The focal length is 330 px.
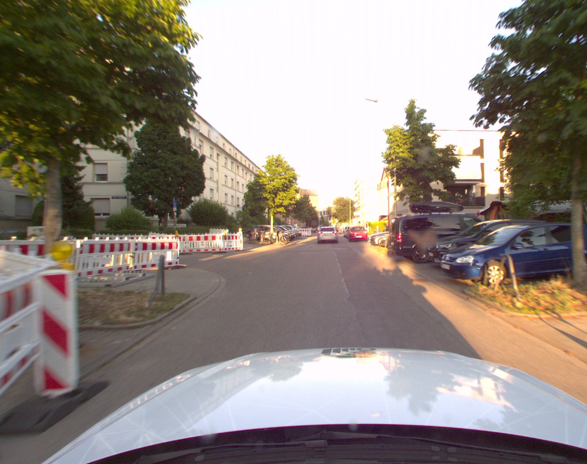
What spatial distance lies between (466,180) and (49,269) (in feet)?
127

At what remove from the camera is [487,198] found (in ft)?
120

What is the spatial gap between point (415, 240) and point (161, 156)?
20.6 meters

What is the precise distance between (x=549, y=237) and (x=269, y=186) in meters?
22.0

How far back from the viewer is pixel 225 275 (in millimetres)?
11356

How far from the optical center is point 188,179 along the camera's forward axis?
27.2 m

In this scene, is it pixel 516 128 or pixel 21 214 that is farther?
pixel 21 214

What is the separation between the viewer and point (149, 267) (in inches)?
482

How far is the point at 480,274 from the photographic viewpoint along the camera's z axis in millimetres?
7448

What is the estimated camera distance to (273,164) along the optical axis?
1120 inches

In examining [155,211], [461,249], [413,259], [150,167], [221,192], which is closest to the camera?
[461,249]

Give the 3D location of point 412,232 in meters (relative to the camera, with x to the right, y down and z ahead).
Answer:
(4.71, 0.02, 12.56)

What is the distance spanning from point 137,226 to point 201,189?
571 centimetres

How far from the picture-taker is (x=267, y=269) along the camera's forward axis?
40.8ft

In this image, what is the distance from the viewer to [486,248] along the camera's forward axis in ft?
25.5

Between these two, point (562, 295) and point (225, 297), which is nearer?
point (562, 295)

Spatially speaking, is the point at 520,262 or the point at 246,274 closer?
the point at 520,262

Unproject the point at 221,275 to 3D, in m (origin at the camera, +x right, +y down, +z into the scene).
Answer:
(-2.32, 1.41, 11.61)

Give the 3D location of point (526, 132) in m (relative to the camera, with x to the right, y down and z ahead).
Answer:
(5.17, -2.18, 6.64)

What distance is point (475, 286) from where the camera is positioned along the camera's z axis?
22.8ft

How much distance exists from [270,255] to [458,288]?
1181 cm

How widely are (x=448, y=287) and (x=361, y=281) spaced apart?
228 cm

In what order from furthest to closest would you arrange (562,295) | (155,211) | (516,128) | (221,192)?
1. (221,192)
2. (155,211)
3. (516,128)
4. (562,295)
